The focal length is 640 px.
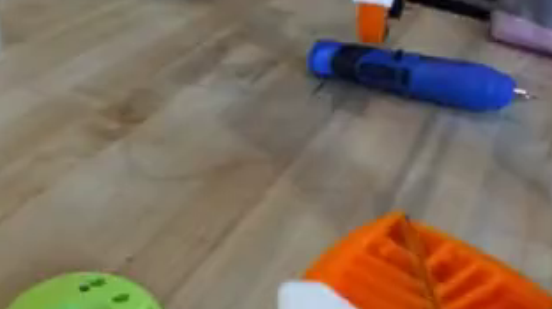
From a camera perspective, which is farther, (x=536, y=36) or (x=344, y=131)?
(x=536, y=36)

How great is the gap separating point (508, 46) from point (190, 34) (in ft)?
1.366

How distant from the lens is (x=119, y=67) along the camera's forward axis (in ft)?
2.235

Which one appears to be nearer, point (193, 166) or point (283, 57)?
point (193, 166)

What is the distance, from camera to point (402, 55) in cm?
69.3

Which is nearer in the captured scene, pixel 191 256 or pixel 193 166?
pixel 191 256

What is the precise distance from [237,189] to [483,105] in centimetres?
30.1

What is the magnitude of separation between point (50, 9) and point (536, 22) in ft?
2.004

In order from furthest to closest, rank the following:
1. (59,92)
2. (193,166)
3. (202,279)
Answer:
1. (59,92)
2. (193,166)
3. (202,279)

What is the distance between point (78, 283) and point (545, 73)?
0.647 m

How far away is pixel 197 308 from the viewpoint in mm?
398

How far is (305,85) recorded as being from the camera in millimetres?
698

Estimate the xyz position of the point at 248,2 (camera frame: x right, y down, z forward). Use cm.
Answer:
(-3.8, -20.7, 90.3)

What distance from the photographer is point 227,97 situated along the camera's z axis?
2.136 ft

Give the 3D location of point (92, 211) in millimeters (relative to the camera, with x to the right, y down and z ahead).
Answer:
(-136, 42, 470)

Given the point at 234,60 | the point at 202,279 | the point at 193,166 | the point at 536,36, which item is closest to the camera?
the point at 202,279

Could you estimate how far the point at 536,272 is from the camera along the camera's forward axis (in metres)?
0.476

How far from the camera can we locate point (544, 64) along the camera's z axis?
840 mm

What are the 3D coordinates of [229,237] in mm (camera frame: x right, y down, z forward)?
(-34, 61, 464)

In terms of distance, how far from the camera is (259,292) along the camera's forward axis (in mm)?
418

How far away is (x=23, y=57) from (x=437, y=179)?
436 mm

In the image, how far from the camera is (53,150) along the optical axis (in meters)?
0.531

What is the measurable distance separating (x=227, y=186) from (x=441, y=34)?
48.3 centimetres
